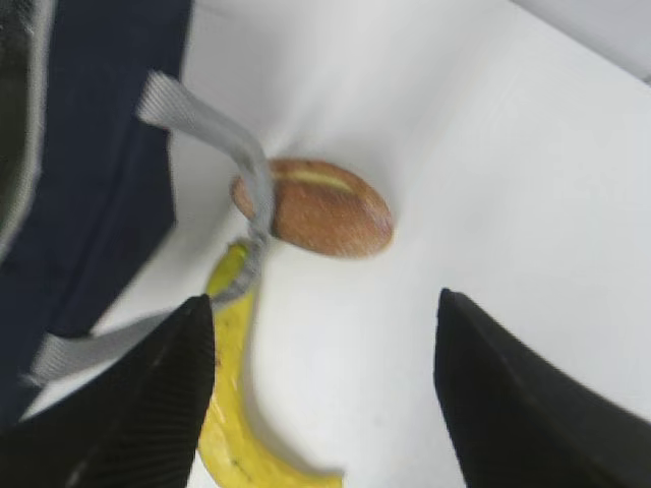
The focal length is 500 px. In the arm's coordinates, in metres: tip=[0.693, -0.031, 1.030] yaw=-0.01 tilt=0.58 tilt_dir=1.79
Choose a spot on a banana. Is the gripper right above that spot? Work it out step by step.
Banana: pixel (245, 460)
Going straight down, the gripper lands at: (367, 306)
Gap right in the picture ≈ -0.084 m
Gap up in the picture ≈ -0.101 m
Picture right, in the arm's axes = (cos(yaw), sin(yaw)) = (cos(-0.01), sin(-0.01)) = (1.000, -0.010)
Picture up, in the arm's axes = (-sin(yaw), cos(yaw)) = (0.010, 1.000)
Move = gap right · picture right + gap up · picture up = -0.084 · (1.000, -0.010) + (-0.101) · (0.010, 1.000) = (-0.085, -0.100) m
Goal = tip + move = (0.693, -0.031) + (-0.085, -0.100) = (0.608, -0.131) m
Distance to move = √((-0.085)² + (-0.100)²) = 0.131 m
Lined up (within 0.02 m)? 0.131 ≥ 0.02, so no
